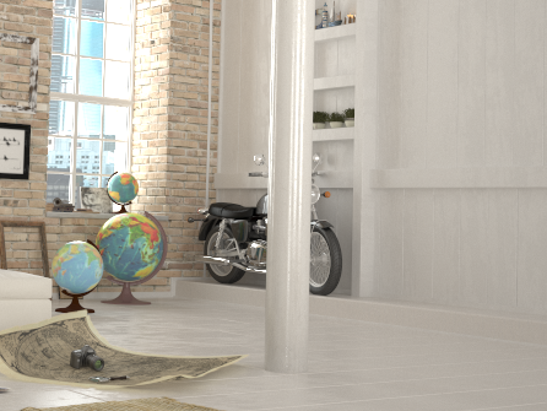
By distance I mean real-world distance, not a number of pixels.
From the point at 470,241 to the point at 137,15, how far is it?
461 centimetres

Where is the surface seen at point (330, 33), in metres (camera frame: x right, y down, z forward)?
(0.53, -1.63, 10.49)

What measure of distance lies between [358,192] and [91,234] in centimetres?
269

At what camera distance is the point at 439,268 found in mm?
9638

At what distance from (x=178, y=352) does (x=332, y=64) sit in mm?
4617

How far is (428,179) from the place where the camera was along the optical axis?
380 inches

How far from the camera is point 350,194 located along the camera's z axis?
34.2ft

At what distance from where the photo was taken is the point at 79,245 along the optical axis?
9137mm

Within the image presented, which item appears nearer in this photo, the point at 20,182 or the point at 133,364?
the point at 133,364

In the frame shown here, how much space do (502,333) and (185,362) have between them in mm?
3106

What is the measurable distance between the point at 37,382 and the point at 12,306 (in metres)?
1.52

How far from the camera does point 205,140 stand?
11.8 m

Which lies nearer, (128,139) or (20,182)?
(20,182)

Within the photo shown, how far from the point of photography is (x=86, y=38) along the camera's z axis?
1155 centimetres

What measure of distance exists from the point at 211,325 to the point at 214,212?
266 centimetres

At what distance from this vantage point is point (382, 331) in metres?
8.77

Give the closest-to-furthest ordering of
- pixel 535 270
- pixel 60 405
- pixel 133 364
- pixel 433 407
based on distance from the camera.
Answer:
pixel 60 405
pixel 433 407
pixel 133 364
pixel 535 270

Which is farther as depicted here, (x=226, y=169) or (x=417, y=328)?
(x=226, y=169)

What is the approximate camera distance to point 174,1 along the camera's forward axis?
451 inches

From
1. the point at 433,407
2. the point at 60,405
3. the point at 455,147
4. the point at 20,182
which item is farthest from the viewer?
the point at 20,182

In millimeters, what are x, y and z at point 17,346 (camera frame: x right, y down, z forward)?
(-1343, 748, 5683)

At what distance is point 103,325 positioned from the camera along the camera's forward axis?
26.9 feet

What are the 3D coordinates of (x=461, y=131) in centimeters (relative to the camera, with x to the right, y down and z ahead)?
(155, -62, 950)
